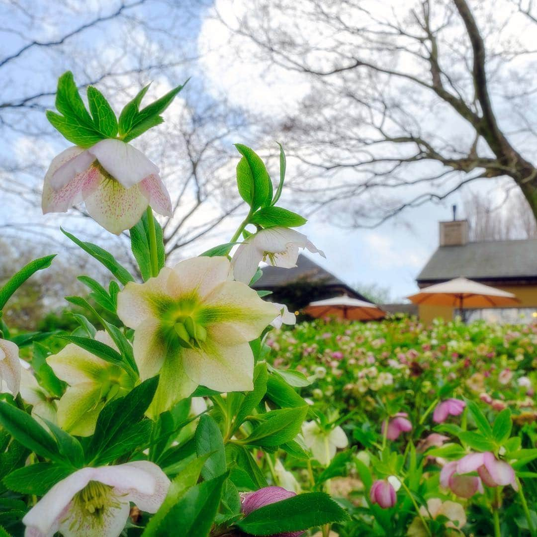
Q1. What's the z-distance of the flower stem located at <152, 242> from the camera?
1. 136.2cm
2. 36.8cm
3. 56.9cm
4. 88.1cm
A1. 2. 36.8cm

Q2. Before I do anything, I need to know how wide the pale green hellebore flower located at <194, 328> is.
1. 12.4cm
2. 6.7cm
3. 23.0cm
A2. 2. 6.7cm

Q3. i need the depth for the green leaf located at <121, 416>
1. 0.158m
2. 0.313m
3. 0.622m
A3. 2. 0.313m

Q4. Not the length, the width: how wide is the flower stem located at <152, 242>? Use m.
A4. 0.003m

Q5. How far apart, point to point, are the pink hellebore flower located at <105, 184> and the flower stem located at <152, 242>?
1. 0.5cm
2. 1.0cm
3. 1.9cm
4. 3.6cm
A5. 4. 3.6cm

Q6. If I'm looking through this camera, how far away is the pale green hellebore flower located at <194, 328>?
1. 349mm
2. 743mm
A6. 1. 349mm

